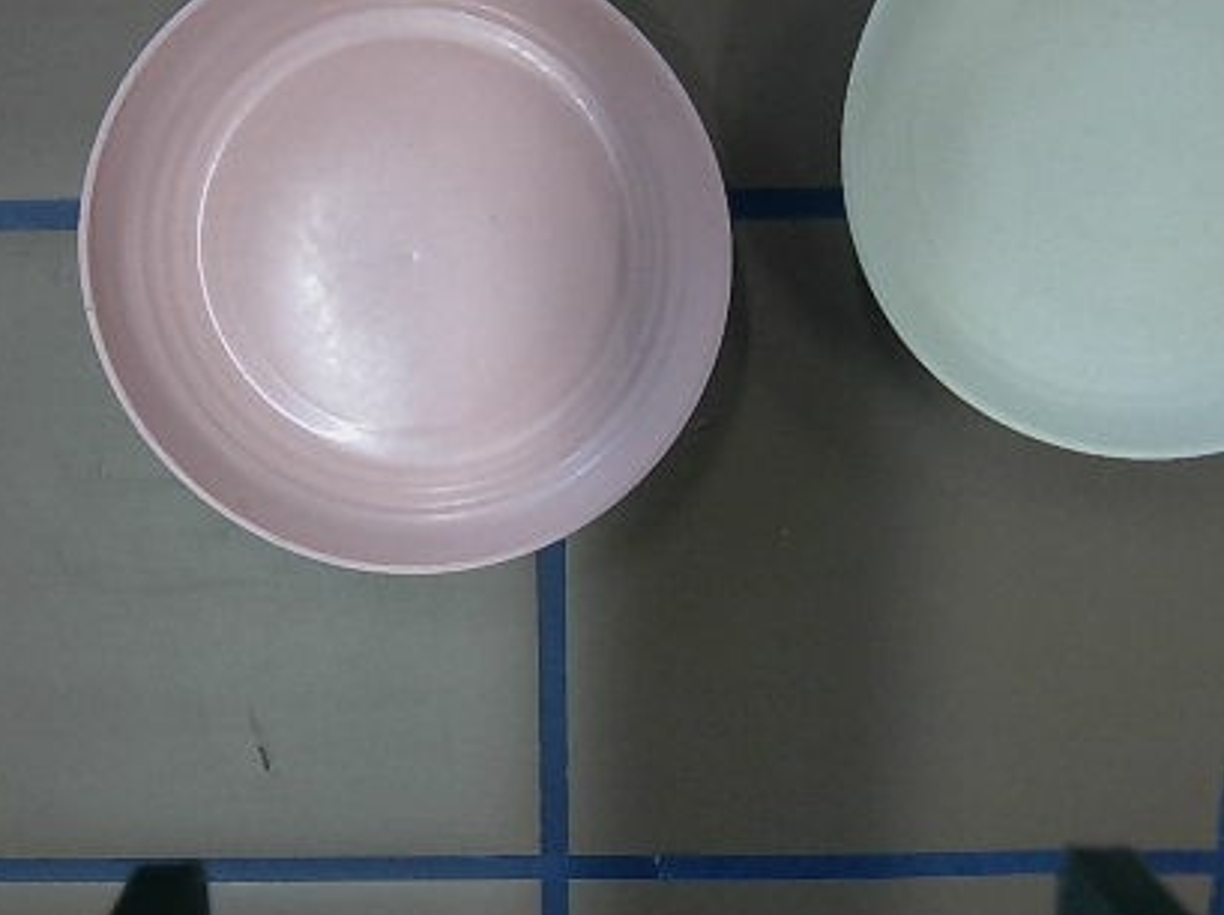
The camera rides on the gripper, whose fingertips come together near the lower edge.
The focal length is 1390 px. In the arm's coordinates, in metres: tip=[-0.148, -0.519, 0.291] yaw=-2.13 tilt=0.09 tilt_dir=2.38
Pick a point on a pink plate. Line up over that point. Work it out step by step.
Pink plate: pixel (405, 240)
Spot straight below the gripper: (577, 375)
Error right in the image ≈ -0.055 m
Error up in the image ≈ 0.046 m
Image right, in the arm's axes = (cos(yaw), sin(yaw)) = (cos(-2.13), sin(-2.13)) = (-0.531, -0.848)
Image up, in the arm's axes = (-sin(yaw), cos(yaw)) = (0.848, -0.531)
Move = error right × image right + error up × image up = -0.055 × (-0.531, -0.848) + 0.046 × (0.848, -0.531) = (0.068, 0.022) m
Target = tip + move = (-0.148, -0.519) + (0.068, 0.022) = (-0.080, -0.497) m
Length of the move = √(0.068² + 0.022²) = 0.071 m
Already lined up (within 0.02 m)? 0.071 ≥ 0.02, so no
